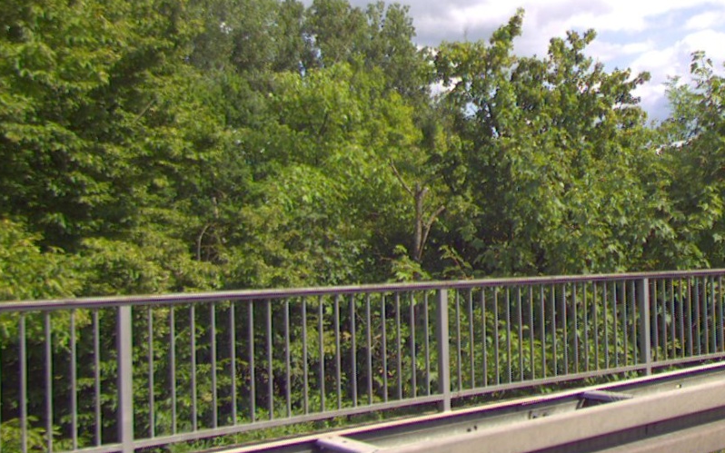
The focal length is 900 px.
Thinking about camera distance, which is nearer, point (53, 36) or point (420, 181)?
point (53, 36)

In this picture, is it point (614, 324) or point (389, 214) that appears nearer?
point (614, 324)

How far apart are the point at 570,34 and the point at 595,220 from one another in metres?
6.70

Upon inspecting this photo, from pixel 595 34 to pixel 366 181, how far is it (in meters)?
4.87

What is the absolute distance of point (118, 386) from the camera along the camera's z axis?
430 inches

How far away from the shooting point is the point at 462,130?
1580cm

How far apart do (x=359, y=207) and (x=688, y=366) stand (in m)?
6.39

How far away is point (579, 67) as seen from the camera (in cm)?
1429

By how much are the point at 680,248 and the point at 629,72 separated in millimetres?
5095

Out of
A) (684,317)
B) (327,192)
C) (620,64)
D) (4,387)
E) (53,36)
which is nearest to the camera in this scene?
(53,36)

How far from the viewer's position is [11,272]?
805 cm

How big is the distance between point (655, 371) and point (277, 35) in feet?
242

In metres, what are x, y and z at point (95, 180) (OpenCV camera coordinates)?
(-3.23, -0.54, 11.46)

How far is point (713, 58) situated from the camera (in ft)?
32.6

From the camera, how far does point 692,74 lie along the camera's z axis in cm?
1135

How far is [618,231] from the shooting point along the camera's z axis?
34.0 ft

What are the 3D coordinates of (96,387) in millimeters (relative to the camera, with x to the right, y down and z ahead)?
(-2977, 1757, 10585)

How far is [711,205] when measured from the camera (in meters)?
9.85

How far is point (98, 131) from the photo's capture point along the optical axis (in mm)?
11178

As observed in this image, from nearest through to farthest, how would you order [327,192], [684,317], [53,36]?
[53,36], [684,317], [327,192]

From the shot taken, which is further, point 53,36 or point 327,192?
point 327,192

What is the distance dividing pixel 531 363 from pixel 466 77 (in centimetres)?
743

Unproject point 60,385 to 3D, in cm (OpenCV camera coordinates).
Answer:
(-309, 158, 971)
